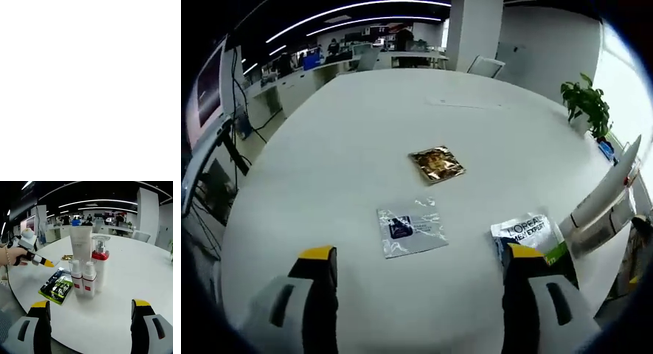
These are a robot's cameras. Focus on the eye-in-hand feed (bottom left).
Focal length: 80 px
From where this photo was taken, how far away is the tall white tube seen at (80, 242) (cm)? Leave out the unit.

18.2

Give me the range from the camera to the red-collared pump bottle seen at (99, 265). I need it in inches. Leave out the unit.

6.9

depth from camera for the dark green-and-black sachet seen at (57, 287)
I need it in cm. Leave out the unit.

25.6

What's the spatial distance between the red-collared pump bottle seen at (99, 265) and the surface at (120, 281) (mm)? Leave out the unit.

146

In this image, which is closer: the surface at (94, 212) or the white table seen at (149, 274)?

white table seen at (149, 274)

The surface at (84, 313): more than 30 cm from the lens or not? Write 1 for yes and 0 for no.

0

